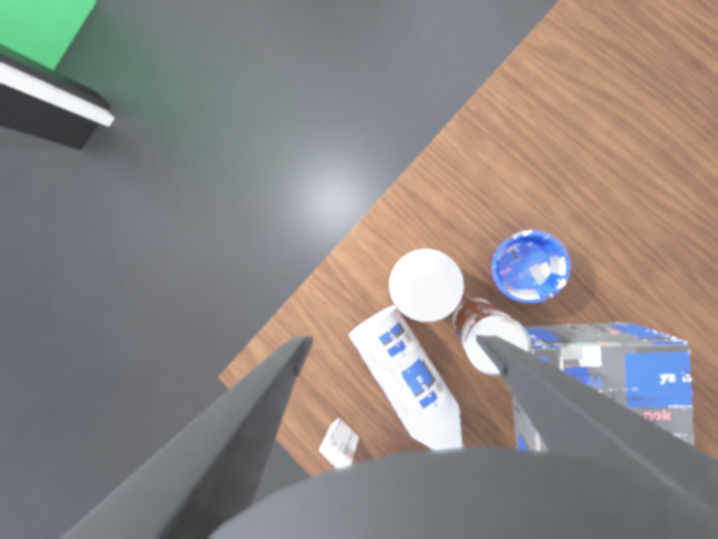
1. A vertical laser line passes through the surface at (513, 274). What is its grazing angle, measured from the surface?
90 degrees
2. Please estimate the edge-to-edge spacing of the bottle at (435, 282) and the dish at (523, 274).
4.8 cm
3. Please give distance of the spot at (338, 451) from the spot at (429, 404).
13.1 cm
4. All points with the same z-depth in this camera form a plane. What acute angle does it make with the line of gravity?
79 degrees
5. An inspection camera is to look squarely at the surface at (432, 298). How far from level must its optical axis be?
90 degrees
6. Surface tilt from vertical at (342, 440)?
0 degrees
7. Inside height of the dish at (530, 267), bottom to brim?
2.1 cm
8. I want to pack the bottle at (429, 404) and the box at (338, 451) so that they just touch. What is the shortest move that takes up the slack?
8.0 cm
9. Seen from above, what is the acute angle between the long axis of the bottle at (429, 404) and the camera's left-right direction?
57 degrees
